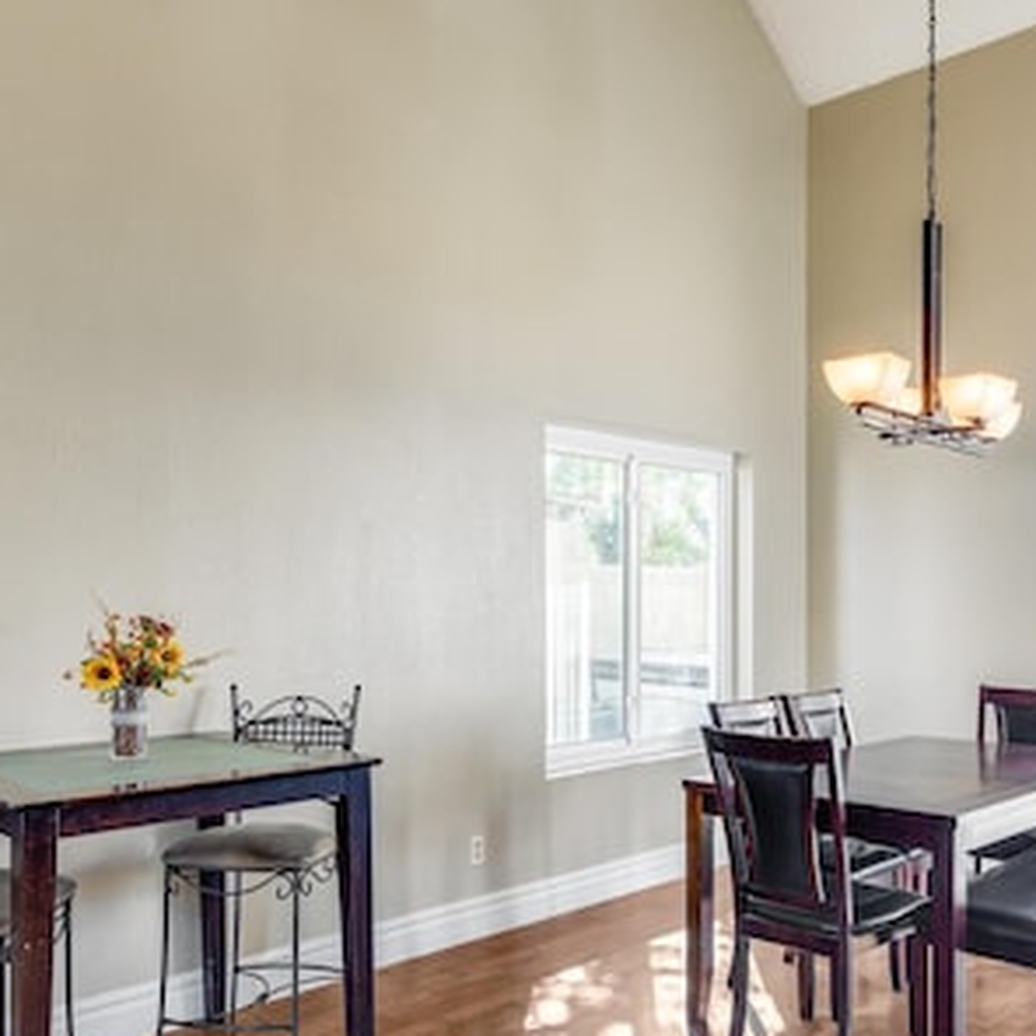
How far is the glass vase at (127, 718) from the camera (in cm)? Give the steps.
Edges: (129, 686), (129, 758)
True span: about 19.5 cm
Span in the image = 758 - 686 = 72 px
Focal length: about 1100 px
Depth = focal length * true span / span in the image = 1100 * 19.5 / 72 = 297.9 cm
